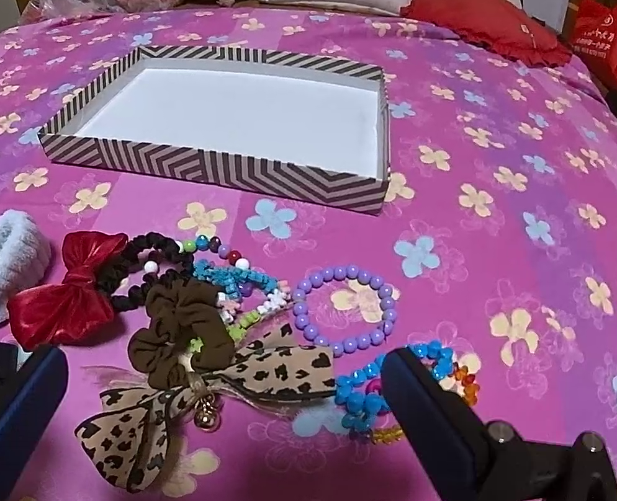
Say which is more distant from the camera: the spot at pixel x=520, y=404 or the spot at pixel x=97, y=147.
Answer:
the spot at pixel x=97, y=147
depth check: the spot at pixel x=272, y=165 beyond the spot at pixel x=212, y=311?
Answer:
yes
From the spot at pixel x=272, y=165, how far is the spot at pixel x=353, y=178?
Answer:
6.1 cm
Find which of the spot at pixel x=353, y=178 and the spot at pixel x=460, y=77 lies farther from the camera.
Answer:
the spot at pixel x=460, y=77
How much is the distance from the spot at pixel x=520, y=404 to the spot at pixel x=460, y=77?
Answer:
49.2 cm
How much is the distance from the spot at pixel x=97, y=147 to the spot at pixel x=379, y=182?
Answer:
24.1 cm
Find the depth of the spot at pixel x=379, y=182.
Answer:
27.5 cm
